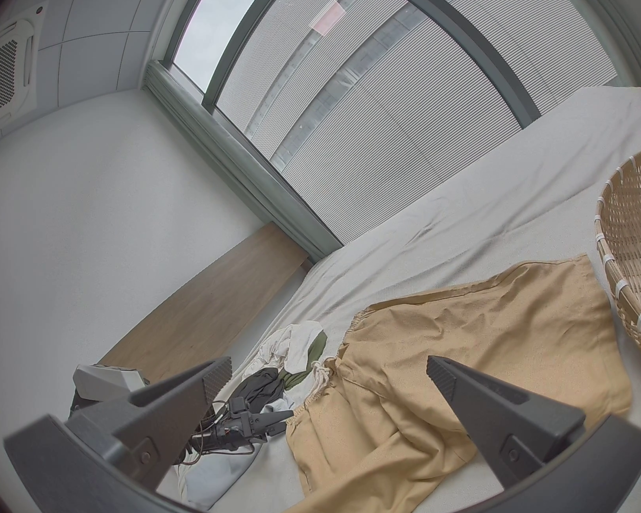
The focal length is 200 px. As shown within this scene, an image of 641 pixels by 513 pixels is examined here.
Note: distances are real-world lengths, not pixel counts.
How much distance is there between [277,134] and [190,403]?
1.558m

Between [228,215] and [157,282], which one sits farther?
[228,215]

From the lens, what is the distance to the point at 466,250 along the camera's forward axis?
365 mm

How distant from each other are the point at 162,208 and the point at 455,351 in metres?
1.515

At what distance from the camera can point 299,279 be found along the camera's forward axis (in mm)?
1450

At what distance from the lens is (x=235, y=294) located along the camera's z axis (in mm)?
1087

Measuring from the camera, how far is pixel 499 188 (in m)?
0.423

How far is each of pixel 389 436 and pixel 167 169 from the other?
1767 mm

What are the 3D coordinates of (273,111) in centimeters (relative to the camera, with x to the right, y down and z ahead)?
(-33.2, -99.7, 121.0)

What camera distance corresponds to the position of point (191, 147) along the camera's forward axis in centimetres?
140.3

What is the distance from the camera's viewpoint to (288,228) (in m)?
1.459

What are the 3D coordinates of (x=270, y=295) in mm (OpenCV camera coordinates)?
(-304, 233, 1209)

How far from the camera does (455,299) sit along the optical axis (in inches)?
11.26

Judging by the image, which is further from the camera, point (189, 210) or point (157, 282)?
point (189, 210)

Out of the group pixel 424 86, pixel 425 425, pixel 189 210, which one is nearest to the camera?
pixel 425 425

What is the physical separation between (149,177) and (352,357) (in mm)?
1608

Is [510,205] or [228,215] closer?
[510,205]

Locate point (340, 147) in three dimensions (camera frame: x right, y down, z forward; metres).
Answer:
(0.116, -0.665, 1.148)

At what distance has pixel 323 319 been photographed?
651mm

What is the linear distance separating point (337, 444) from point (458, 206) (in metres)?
0.672

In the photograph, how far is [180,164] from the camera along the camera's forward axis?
1.279 m

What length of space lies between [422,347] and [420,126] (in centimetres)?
110.3

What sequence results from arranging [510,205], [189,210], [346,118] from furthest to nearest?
[189,210]
[346,118]
[510,205]
